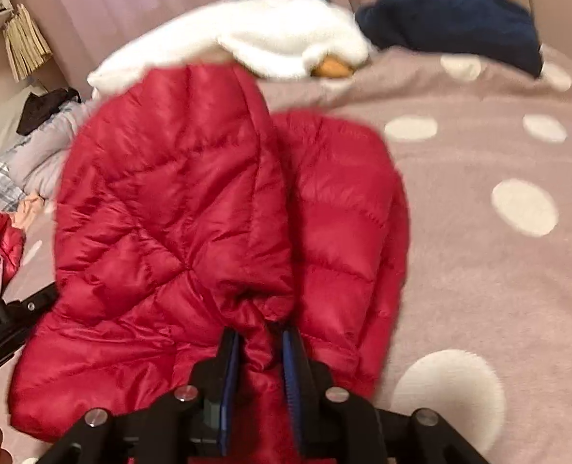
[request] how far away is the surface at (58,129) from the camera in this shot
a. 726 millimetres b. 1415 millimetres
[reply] a
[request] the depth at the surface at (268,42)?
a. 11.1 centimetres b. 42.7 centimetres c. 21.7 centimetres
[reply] b
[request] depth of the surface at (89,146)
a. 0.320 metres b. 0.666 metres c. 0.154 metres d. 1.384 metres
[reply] c
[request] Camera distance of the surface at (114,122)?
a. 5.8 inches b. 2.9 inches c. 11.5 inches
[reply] a
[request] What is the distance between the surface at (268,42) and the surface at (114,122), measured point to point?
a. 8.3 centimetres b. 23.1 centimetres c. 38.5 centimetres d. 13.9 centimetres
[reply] c
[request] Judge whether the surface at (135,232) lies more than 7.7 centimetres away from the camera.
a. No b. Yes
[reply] b
